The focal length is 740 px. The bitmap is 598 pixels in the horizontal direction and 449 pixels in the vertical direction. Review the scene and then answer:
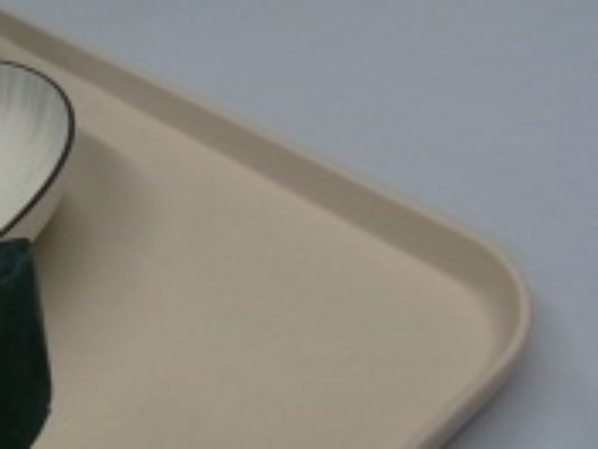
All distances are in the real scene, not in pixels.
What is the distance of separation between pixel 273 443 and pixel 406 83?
0.591 ft

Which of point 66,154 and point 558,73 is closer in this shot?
point 66,154

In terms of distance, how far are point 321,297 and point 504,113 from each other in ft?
0.389

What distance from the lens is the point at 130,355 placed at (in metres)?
0.195

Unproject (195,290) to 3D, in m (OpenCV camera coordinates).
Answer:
(-0.029, 0.019, 0.212)

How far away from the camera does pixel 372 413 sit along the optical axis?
171 mm

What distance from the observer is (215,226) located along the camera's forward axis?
235 mm

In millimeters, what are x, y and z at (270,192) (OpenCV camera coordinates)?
(-9, -11, 246)

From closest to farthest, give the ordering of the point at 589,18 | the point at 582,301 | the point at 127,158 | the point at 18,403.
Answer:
the point at 18,403 < the point at 582,301 < the point at 127,158 < the point at 589,18

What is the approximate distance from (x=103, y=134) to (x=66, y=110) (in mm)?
51

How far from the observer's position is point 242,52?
0.343 meters

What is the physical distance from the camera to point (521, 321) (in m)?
0.174

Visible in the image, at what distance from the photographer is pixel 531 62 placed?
1.007 ft

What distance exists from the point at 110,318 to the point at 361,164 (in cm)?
10.1

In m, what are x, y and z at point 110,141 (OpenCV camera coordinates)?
(-0.071, -0.032, 0.284)

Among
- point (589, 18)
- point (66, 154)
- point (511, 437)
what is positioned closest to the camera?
point (511, 437)

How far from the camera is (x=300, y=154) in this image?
0.240m

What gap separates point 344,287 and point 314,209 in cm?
3.8

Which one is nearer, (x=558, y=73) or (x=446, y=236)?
(x=446, y=236)

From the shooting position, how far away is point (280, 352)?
190 mm

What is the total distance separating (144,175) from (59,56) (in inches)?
4.63

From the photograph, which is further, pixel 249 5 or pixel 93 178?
pixel 249 5

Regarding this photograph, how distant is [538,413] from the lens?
16.8cm
